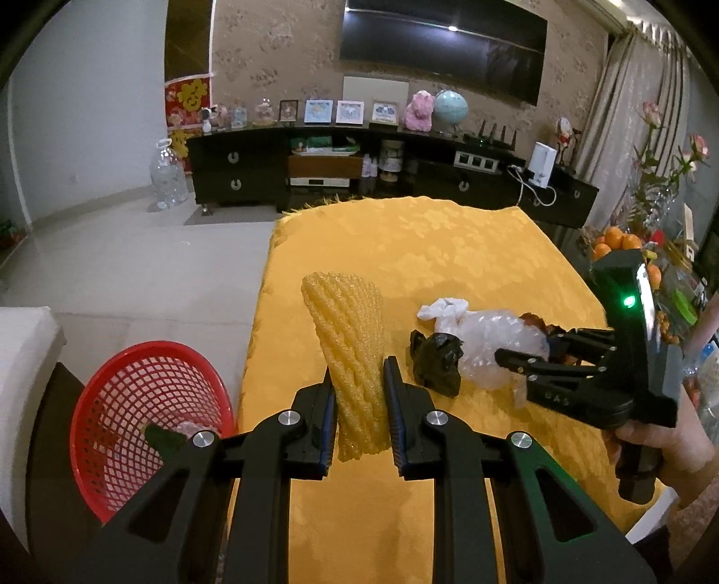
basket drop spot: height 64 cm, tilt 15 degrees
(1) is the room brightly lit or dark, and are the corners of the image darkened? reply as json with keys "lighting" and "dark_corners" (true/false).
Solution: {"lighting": "brightly lit", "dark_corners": true}
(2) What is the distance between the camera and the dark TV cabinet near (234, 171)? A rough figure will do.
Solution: Estimated at 110 centimeters.
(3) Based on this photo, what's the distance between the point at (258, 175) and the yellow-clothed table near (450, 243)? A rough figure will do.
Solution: The distance is about 105 centimeters.
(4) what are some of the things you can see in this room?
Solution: there's a cloth-covered table with plastic bags on it, a red basket, a tv on the wall, a dark cabinet with picture frames and a globe, some flowers and oranges, and two grippers.
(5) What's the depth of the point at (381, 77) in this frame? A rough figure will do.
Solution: The camera is 118 centimeters from the point at (381, 77).
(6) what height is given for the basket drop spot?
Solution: the height given for the basket drop spot is 64 cm.
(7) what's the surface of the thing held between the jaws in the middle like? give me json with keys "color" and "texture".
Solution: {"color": "yellow", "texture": "bumpy, with twisted ridges"}
